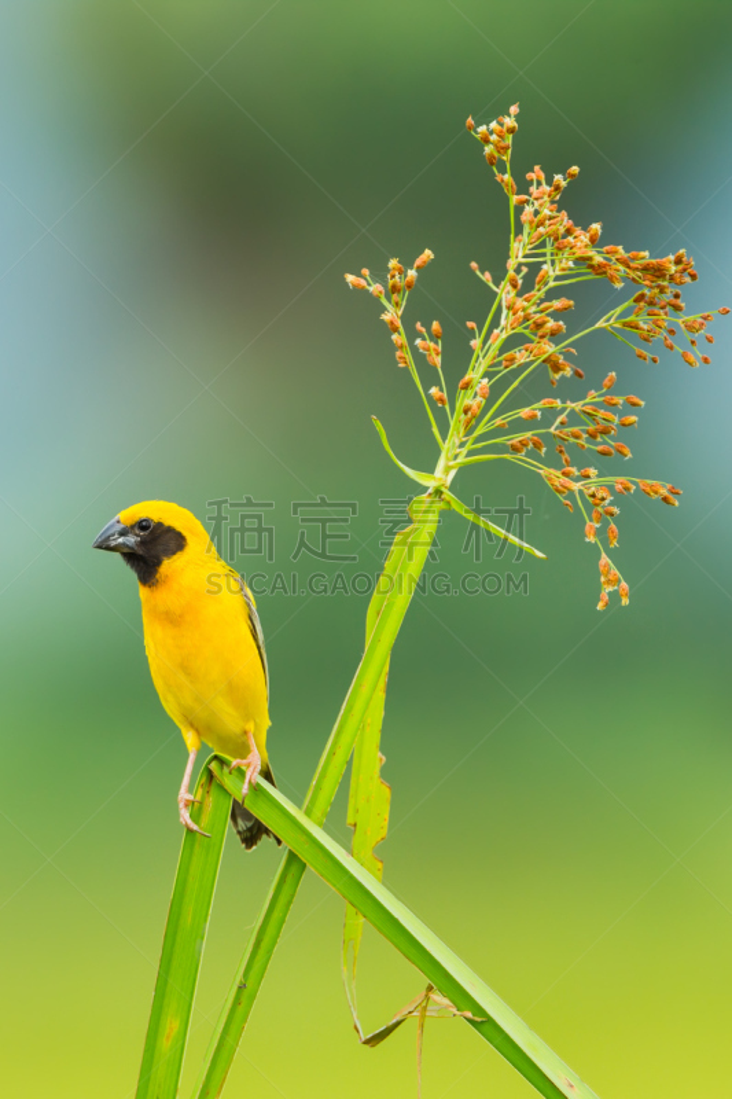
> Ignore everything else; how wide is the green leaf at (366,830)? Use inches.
0.5 in
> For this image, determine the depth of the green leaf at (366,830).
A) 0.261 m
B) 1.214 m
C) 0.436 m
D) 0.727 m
C) 0.436 m
